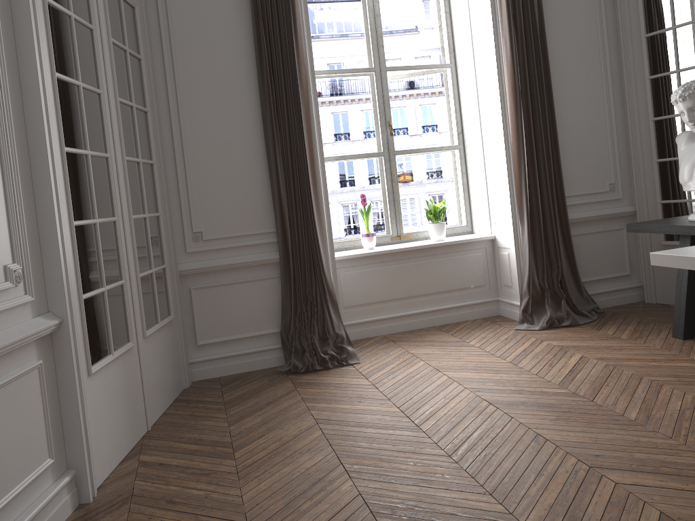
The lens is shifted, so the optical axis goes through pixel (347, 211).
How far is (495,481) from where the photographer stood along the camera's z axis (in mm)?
2325

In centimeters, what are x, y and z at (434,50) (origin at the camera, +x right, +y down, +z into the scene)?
(119, -221, 823)

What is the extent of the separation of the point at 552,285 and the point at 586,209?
0.75 m

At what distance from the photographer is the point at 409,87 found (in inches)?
324

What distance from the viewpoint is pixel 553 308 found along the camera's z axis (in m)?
4.63

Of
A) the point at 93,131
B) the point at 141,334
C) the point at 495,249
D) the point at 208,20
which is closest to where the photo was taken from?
the point at 93,131

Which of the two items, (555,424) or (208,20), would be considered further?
(208,20)

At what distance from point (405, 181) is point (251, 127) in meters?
4.25

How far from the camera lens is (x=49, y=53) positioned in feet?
8.61

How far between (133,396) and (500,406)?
6.26ft

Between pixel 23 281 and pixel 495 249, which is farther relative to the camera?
pixel 495 249

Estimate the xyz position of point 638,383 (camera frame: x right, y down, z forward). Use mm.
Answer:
(1550, 916, 3198)

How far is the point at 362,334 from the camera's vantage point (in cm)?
483

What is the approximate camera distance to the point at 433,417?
304cm

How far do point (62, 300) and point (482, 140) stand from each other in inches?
144

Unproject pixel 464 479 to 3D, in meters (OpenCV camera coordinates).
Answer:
(0.46, 1.06, 2.37)

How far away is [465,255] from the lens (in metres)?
5.08

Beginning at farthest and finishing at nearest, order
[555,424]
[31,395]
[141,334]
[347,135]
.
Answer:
[347,135], [141,334], [555,424], [31,395]

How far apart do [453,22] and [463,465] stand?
402 cm

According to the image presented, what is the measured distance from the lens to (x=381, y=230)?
324 inches

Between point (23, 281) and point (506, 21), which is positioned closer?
point (23, 281)

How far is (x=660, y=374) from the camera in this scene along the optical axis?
3.29 metres

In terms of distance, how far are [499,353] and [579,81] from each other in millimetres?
2414
